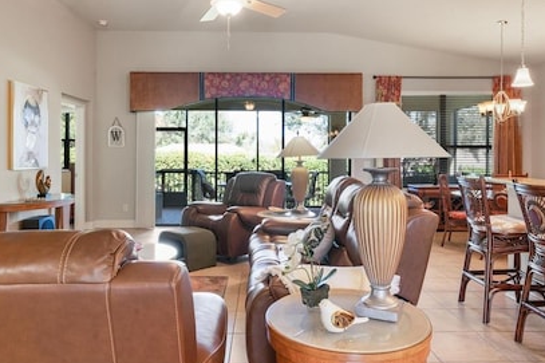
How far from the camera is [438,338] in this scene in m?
2.97

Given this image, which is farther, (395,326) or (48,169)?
(48,169)

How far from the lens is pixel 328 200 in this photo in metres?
4.09

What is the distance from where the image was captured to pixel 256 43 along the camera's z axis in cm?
702

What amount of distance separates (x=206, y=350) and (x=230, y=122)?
605 centimetres

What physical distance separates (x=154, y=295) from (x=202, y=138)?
6392mm

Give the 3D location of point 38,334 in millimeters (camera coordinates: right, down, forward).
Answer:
(-597, 386, 1107)

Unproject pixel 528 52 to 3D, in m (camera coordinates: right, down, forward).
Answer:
(3.95, -2.00, 6.39)

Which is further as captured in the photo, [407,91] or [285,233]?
[407,91]

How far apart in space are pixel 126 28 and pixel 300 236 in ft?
20.5

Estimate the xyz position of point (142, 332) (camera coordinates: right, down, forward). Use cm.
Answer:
(-34, 39, 113)

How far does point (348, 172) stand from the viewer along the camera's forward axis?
7490mm

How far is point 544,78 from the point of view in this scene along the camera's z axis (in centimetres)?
686

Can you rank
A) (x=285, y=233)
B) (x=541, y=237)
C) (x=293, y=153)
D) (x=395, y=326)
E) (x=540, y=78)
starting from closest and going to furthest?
(x=395, y=326), (x=541, y=237), (x=285, y=233), (x=293, y=153), (x=540, y=78)

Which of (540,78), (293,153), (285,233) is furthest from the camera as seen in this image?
(540,78)

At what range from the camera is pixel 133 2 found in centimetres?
553

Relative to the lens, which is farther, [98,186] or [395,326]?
[98,186]

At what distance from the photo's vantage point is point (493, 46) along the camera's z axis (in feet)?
21.0

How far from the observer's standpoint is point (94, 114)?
6993 mm

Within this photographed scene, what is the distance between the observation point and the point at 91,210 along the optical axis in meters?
7.06

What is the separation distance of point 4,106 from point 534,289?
521 centimetres

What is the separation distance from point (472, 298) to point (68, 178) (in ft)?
22.6

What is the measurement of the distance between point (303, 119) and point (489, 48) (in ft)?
10.4
